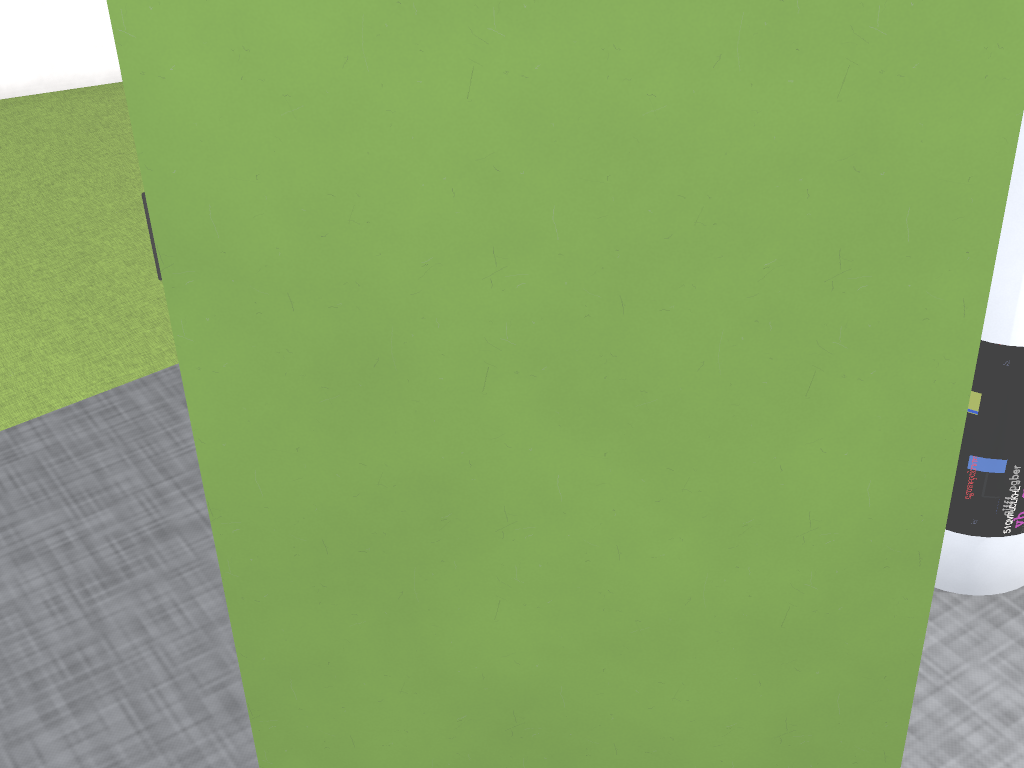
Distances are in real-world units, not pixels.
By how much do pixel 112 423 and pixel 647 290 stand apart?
595mm

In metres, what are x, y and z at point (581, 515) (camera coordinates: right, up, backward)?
(0.020, -0.038, -0.430)

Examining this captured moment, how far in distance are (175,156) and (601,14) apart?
0.11m

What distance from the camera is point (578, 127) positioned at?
35.7cm

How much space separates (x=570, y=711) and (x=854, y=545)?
0.11 m

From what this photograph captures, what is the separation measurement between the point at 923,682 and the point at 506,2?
1.603 feet

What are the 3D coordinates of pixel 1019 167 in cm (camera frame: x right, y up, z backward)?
(21.4, 9.1, -63.3)

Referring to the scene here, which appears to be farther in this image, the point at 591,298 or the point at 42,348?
the point at 42,348

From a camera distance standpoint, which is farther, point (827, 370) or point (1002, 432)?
point (1002, 432)

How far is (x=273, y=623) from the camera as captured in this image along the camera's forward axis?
0.46 metres

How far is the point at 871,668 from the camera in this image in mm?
459

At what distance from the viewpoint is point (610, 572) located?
44.2 centimetres

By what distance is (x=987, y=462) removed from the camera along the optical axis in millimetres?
718

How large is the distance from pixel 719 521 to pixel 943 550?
0.37m

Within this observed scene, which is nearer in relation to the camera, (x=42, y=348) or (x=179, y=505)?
(x=179, y=505)

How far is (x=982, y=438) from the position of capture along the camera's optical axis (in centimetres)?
71.1

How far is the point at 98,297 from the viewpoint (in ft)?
8.38

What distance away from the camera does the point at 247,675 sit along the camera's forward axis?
47.9cm

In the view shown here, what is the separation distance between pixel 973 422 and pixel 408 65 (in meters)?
0.44

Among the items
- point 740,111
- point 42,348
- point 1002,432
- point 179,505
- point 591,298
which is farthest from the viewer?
point 42,348

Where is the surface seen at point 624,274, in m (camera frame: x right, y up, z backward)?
(0.029, 0.028, -0.381)

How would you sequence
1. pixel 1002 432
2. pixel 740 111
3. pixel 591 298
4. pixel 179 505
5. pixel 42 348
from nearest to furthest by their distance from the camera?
pixel 740 111, pixel 591 298, pixel 1002 432, pixel 179 505, pixel 42 348

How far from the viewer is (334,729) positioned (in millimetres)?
491
